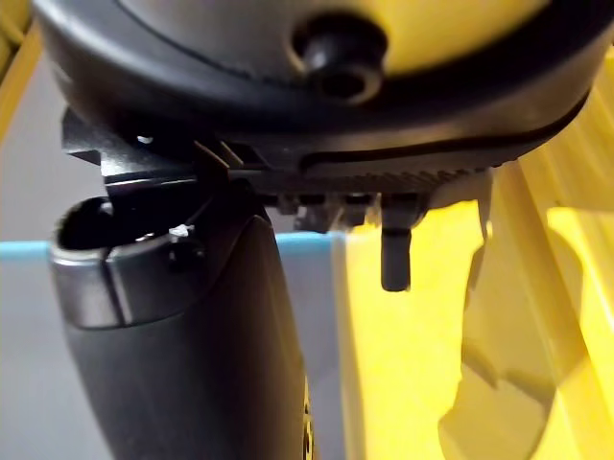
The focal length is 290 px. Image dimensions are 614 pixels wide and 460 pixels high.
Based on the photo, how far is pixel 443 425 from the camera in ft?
0.482

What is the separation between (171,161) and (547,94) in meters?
0.064

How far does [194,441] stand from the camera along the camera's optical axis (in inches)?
1.96

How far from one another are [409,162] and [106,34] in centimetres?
5.8

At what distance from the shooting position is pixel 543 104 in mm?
48

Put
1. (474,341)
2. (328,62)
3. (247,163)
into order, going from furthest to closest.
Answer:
1. (474,341)
2. (247,163)
3. (328,62)

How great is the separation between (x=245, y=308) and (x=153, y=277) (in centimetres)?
1.6

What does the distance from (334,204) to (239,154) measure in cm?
4.6

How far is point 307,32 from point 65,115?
0.164 ft

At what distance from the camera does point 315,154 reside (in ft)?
0.206

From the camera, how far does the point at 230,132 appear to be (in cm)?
5.0

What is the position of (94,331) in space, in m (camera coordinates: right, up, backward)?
(-0.035, -0.015, -0.046)

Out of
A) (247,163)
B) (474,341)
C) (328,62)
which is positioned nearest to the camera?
(328,62)

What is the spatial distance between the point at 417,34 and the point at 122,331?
0.063 m

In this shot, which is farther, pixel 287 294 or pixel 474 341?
pixel 474 341

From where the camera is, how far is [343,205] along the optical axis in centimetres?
9.7

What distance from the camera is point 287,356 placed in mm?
65

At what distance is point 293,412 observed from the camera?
2.69 inches

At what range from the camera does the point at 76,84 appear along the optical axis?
45 millimetres

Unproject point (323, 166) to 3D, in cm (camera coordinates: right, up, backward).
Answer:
(0.2, 1.6, -6.7)

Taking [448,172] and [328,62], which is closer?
[328,62]

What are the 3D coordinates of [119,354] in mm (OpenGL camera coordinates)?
(-31, -19, -47)

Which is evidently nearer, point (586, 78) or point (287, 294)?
point (586, 78)
